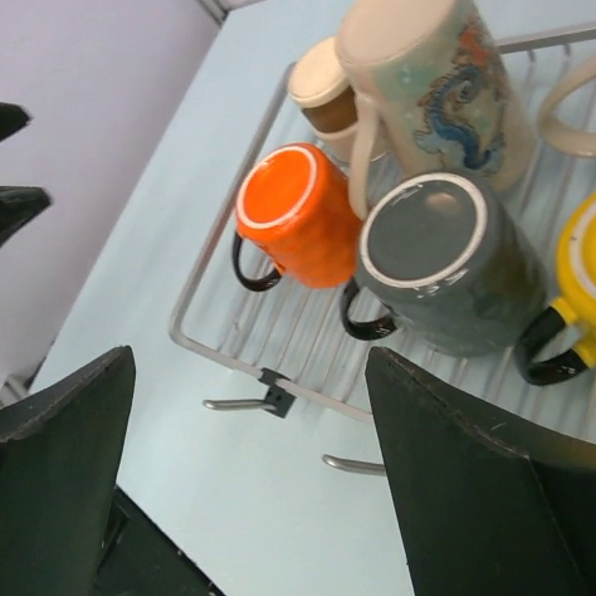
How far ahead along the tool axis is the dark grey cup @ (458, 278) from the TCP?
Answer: Roughly 81 mm.
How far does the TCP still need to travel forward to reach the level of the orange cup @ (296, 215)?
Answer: Roughly 176 mm.
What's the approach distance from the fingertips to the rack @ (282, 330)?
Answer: Roughly 194 mm.
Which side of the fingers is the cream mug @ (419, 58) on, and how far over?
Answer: Right: 89 mm.
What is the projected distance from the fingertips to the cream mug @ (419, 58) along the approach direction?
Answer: Roughly 182 mm.
